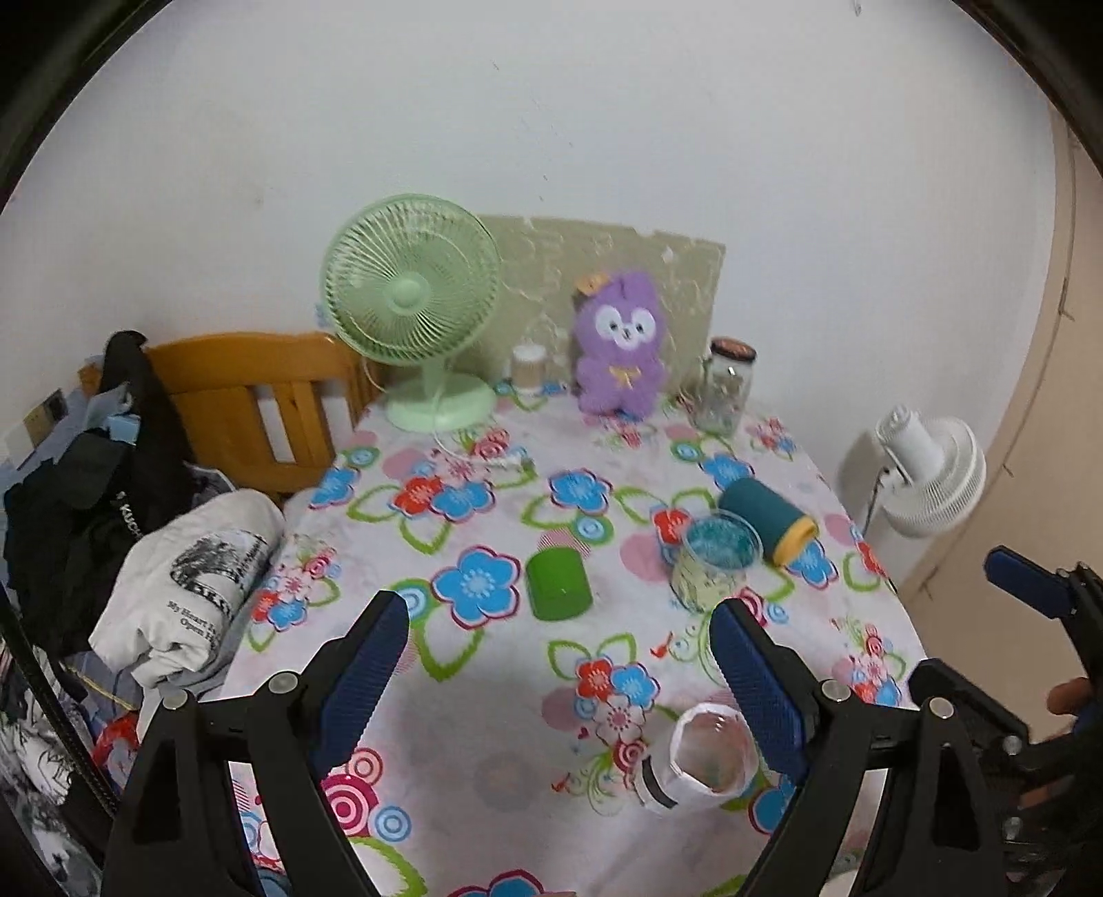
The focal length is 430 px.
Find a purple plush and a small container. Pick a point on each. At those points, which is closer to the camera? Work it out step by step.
Purple plush: at (621, 352), depth ≈ 59.9 cm
Small container: at (529, 366), depth ≈ 66.4 cm
Depths: 59.9 < 66.4
Answer: purple plush
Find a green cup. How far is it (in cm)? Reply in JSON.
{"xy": [557, 584], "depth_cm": 33.7}
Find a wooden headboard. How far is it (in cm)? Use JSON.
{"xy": [218, 422], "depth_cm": 69.7}
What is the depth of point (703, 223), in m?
0.560
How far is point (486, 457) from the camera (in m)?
0.546
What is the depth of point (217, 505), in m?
0.562
